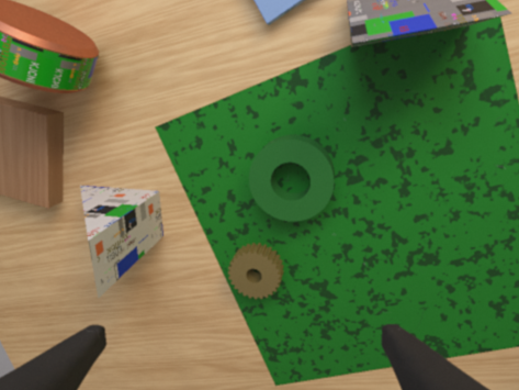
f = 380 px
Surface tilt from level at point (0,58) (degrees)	18 deg
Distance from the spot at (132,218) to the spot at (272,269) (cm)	13 cm
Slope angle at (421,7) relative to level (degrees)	66 deg
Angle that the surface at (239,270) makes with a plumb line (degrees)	90 deg
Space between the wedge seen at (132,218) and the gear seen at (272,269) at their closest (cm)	7 cm
